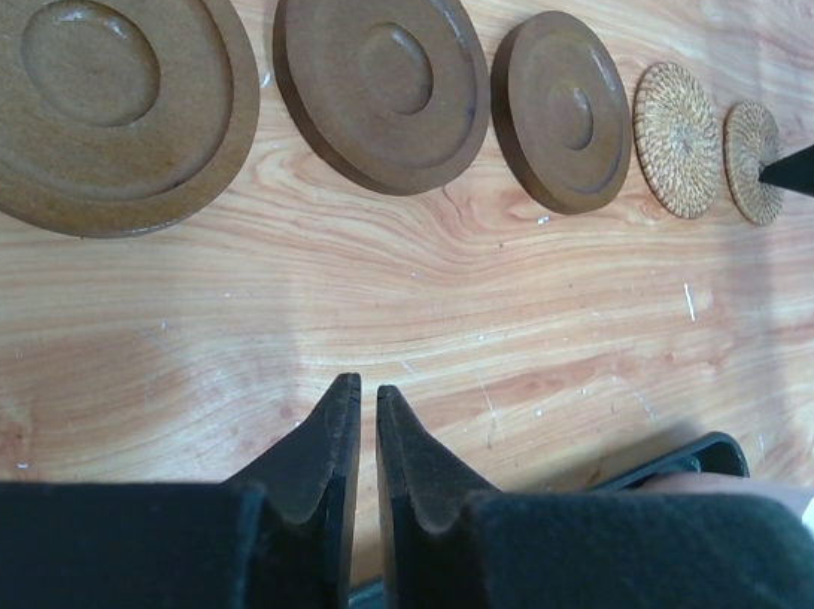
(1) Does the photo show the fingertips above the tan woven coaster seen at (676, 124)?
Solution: no
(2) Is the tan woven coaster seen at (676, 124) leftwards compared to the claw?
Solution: no
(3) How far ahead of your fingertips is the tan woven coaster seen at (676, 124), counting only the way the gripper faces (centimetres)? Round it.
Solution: 28
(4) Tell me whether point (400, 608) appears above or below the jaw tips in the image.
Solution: below
